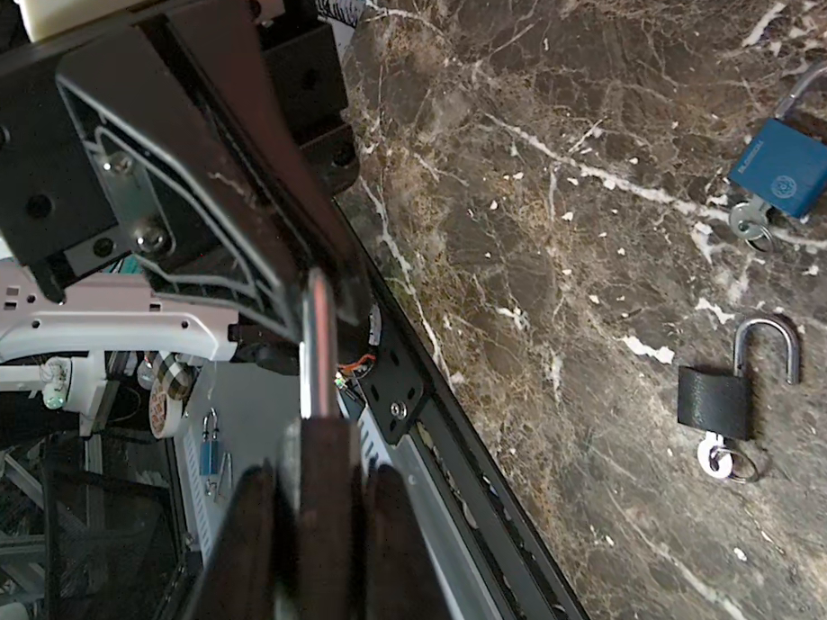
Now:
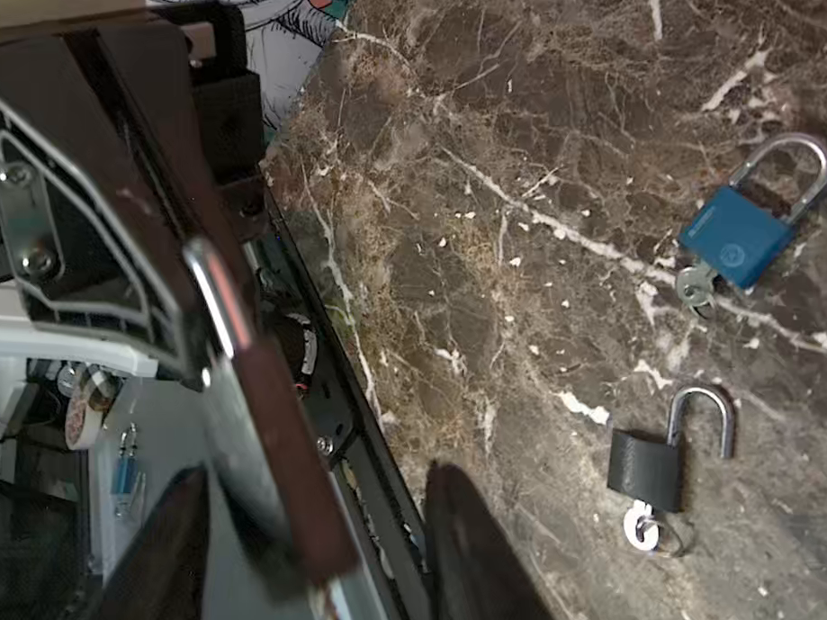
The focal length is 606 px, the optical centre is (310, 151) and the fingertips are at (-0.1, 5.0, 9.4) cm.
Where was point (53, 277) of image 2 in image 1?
[166, 252]
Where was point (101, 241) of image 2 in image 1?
[201, 219]
